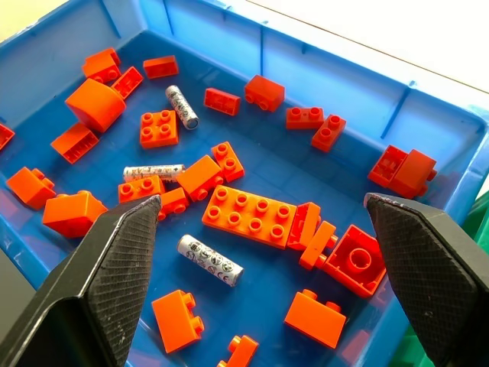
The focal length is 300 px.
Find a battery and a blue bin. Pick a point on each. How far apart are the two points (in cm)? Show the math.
Battery: at (191, 248), depth ≈ 19.1 cm
Blue bin: at (399, 105), depth ≈ 19.3 cm
Difference across the image ≈ 16.2 cm
Depth difference = 19.3 - 19.1 = 0.2 cm
Distance = √(difference across the image² + depth difference²) = √(16.2² + 0.2²) = 16.2 cm
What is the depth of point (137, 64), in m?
0.297
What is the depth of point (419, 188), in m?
0.192
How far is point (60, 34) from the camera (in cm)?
27.2
